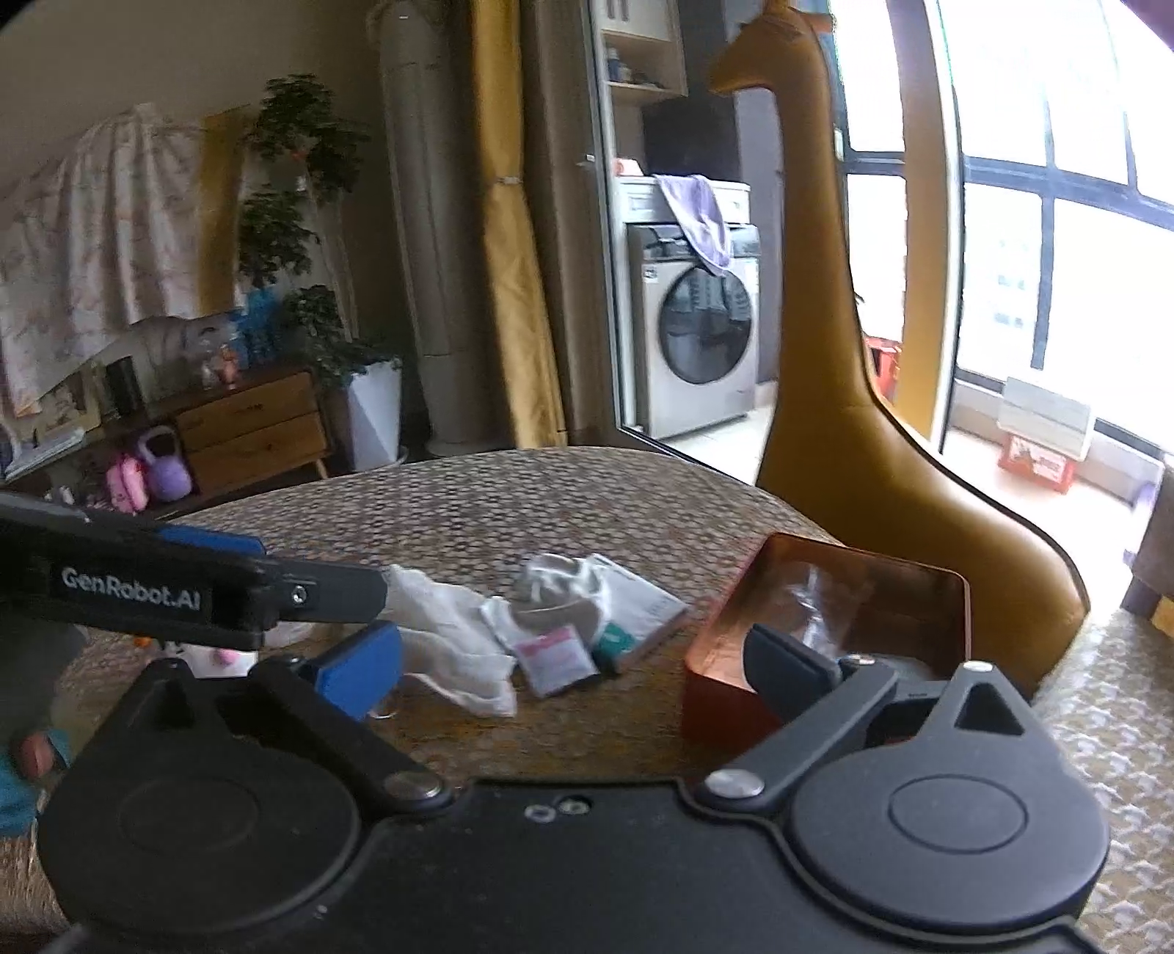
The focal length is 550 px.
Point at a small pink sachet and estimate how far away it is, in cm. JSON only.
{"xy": [555, 657], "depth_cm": 40.5}
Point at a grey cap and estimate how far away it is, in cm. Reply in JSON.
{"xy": [557, 587], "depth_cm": 44.2}
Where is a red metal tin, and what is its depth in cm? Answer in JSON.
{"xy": [723, 696], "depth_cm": 30.9}
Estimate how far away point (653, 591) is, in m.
0.456
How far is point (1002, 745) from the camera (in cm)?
5.3
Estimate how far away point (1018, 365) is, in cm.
176.6
